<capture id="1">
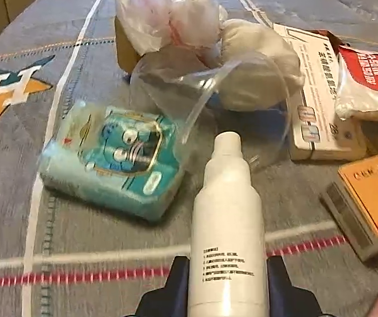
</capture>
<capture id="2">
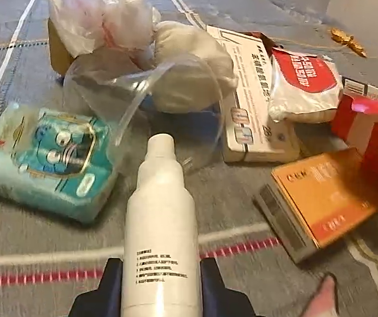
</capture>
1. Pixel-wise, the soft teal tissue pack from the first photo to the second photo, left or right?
left
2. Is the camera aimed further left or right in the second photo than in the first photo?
right
